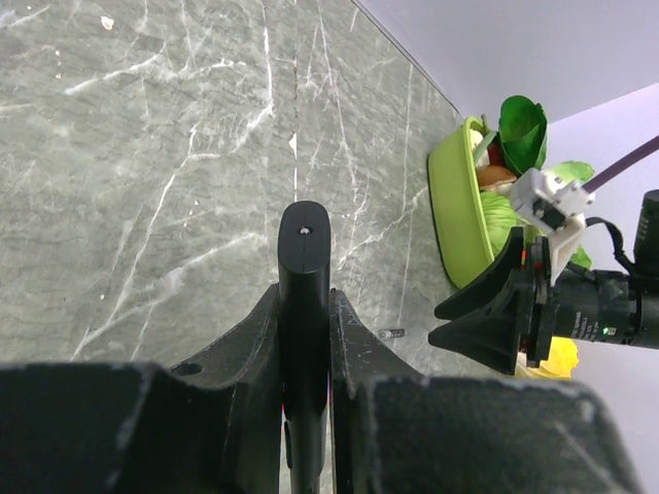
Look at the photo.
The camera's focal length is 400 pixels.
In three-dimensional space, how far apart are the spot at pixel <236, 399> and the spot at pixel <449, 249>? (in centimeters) roughly 54.5 cm
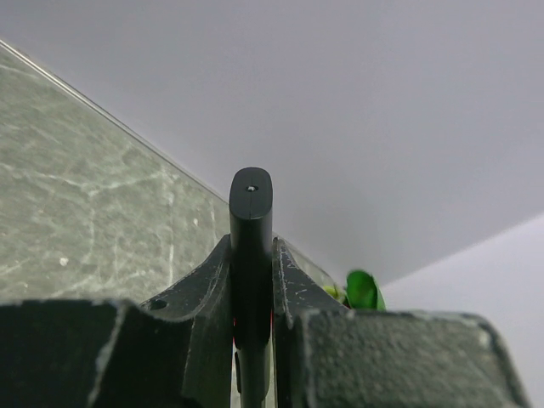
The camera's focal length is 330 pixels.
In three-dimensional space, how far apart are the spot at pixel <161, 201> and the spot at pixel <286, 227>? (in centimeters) roughly 35.2 cm
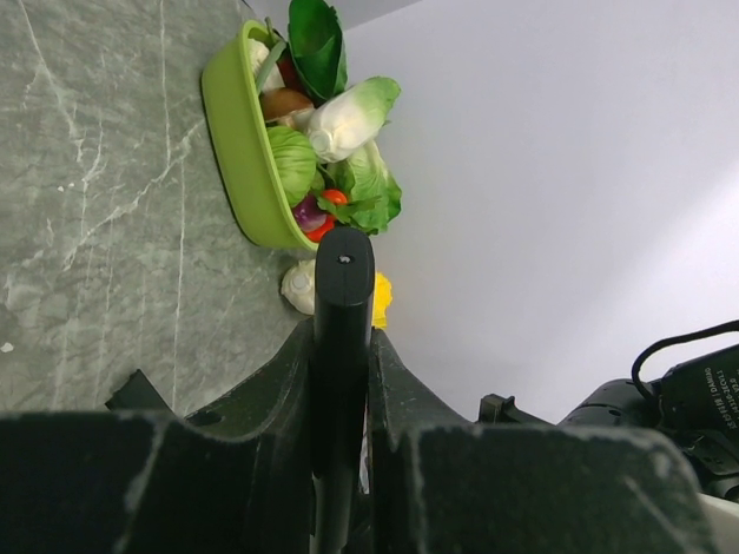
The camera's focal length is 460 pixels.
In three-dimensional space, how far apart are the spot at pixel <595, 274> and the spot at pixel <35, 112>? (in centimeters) roughly 74.9 cm
